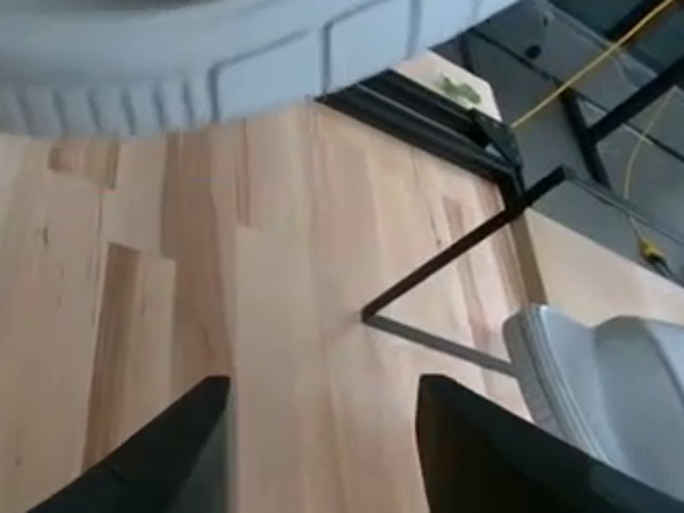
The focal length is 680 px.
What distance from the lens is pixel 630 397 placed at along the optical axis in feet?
1.003

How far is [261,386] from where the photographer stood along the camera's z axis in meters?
0.414

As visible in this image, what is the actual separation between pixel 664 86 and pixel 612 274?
3.265m

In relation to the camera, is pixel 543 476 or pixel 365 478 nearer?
pixel 543 476

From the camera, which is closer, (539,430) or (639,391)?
(539,430)

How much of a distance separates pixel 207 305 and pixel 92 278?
2.94 inches

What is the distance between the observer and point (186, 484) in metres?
0.068

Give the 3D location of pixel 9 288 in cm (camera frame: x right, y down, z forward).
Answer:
(-17.8, 1.7, 34.5)

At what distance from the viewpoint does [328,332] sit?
47.6cm

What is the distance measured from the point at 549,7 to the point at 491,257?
3709 millimetres

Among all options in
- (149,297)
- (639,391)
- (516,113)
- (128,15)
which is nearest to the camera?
(128,15)

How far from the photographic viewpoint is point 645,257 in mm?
3203

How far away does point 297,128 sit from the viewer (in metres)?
0.587

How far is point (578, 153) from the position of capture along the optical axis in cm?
343.4

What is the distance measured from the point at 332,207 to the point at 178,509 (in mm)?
495

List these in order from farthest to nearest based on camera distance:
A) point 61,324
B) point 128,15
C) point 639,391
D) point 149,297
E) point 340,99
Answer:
point 340,99 > point 149,297 > point 61,324 > point 639,391 > point 128,15

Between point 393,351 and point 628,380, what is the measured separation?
0.216 metres

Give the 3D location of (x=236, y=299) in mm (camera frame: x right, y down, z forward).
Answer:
(-70, 28, 440)

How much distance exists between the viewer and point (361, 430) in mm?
445

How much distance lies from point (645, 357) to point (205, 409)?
26.9 centimetres

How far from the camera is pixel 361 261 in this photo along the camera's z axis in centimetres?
54.0

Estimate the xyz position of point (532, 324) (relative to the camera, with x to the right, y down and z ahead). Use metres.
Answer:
(0.079, 0.029, 0.291)

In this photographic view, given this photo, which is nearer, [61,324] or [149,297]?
[61,324]
